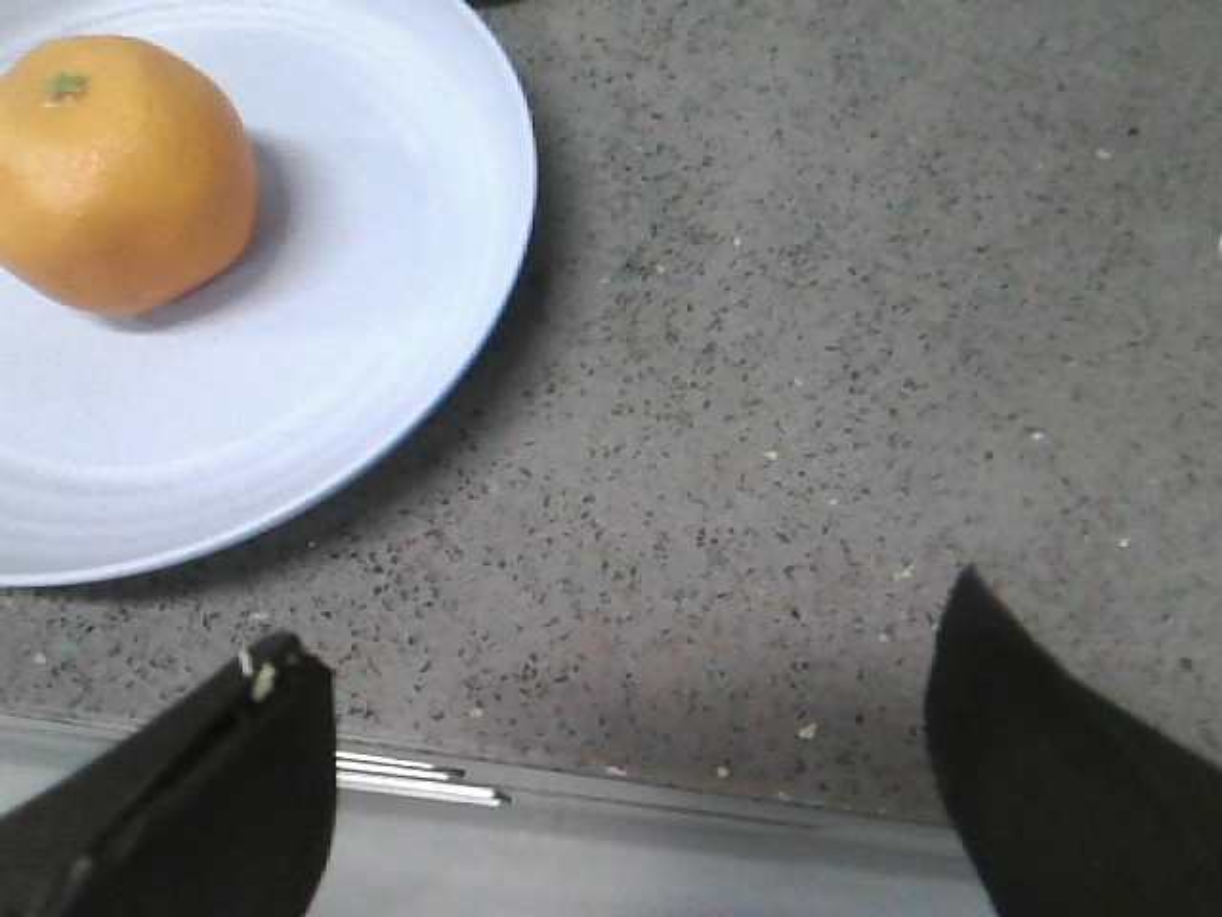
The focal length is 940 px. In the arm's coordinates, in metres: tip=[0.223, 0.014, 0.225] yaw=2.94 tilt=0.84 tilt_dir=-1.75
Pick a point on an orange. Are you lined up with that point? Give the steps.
Orange: pixel (128, 176)
Spot straight below the gripper: (641, 809)
Gap right in the image ~ -0.118 m
Gap up in the image ~ 0.136 m
Image right, in the arm's axes = (cos(yaw), sin(yaw)) = (cos(2.94), sin(2.94)) = (-0.980, 0.200)
Image up, in the arm's axes = (-sin(yaw), cos(yaw)) = (-0.200, -0.980)
Move = gap right * image right + gap up * image up = -0.118 * (-0.980, 0.200) + 0.136 * (-0.200, -0.980) = (0.088, -0.157) m
New position = tip + move = (0.223, 0.014) + (0.088, -0.157) = (0.311, -0.143) m
Distance to move = sqrt(0.088**2 + (-0.157)**2) = 0.180 m
Lined up (within 0.02 m)? 0.180 >= 0.02, so no
